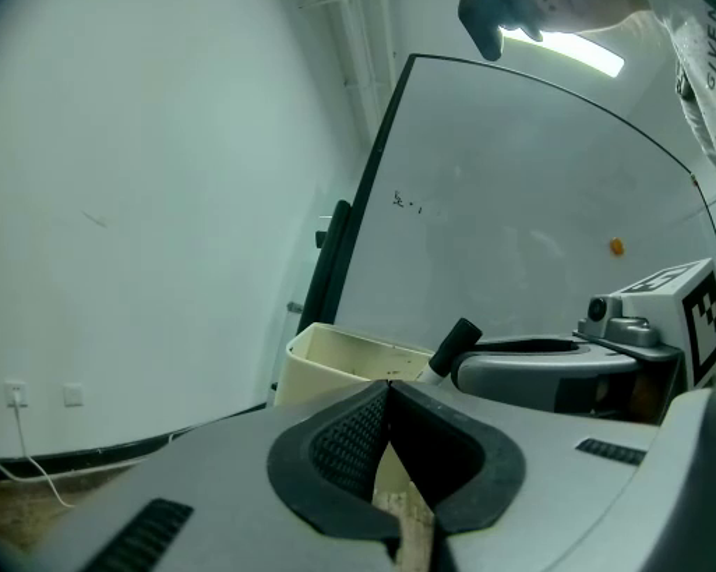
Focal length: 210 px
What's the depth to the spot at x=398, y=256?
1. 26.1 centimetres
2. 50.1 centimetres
1
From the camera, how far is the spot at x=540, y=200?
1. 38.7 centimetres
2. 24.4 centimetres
2
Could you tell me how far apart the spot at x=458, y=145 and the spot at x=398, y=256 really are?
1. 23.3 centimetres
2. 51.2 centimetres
1
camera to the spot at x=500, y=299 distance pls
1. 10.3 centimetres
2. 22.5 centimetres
2
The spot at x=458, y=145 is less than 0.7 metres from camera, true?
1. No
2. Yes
2
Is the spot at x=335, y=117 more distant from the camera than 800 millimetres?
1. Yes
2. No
1
